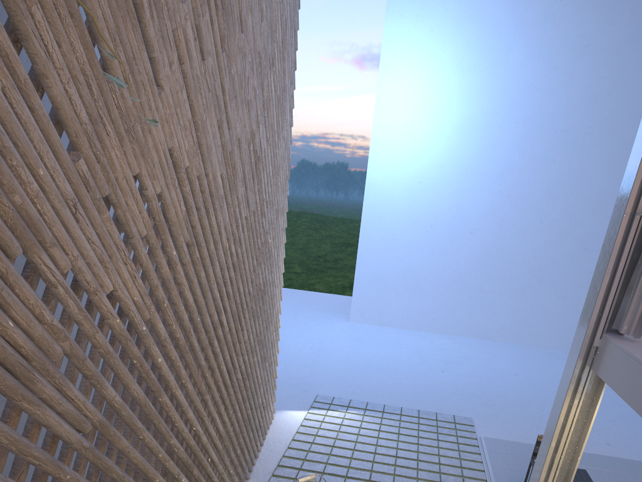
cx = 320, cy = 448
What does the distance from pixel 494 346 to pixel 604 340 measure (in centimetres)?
605

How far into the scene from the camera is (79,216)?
103 centimetres

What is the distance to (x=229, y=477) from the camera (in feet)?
10.6

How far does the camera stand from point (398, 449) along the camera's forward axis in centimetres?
430

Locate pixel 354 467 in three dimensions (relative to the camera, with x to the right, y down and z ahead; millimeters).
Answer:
(255, 142, 3928)

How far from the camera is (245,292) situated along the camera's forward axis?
9.08 ft

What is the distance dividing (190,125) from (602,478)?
390 centimetres

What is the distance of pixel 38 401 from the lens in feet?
3.13

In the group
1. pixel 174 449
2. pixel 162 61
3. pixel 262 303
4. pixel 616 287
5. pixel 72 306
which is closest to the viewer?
pixel 72 306

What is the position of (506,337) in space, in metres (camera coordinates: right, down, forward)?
(2.99, -1.79, 8.34)

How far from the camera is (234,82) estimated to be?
6.67ft

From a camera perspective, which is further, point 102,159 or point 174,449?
point 174,449

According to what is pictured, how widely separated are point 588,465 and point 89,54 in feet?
14.5

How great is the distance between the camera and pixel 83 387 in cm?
126

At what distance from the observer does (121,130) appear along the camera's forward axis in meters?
1.15

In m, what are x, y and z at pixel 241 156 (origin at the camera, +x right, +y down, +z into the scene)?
(-0.36, -1.32, 2.34)

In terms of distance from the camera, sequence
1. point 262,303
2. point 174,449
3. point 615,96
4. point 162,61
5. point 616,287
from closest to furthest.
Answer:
1. point 162,61
2. point 174,449
3. point 616,287
4. point 262,303
5. point 615,96

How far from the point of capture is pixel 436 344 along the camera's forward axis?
778 centimetres

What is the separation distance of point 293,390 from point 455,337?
13.3ft

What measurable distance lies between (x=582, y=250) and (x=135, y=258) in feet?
26.0

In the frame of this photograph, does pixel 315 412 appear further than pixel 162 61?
Yes

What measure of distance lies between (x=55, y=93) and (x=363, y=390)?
4759 millimetres

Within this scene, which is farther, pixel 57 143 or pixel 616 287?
pixel 616 287
